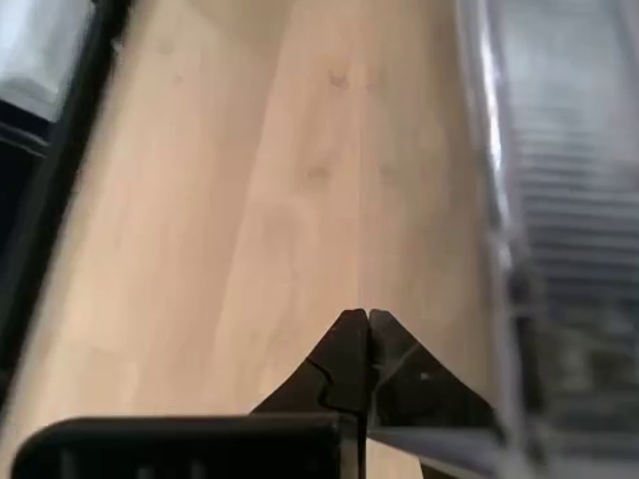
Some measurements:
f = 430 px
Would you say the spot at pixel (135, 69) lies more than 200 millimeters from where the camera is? yes
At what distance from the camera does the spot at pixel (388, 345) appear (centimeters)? 8.8 centimeters
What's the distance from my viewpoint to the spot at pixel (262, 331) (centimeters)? 20.8 centimeters
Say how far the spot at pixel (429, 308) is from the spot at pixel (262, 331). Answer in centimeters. 8.5 centimeters
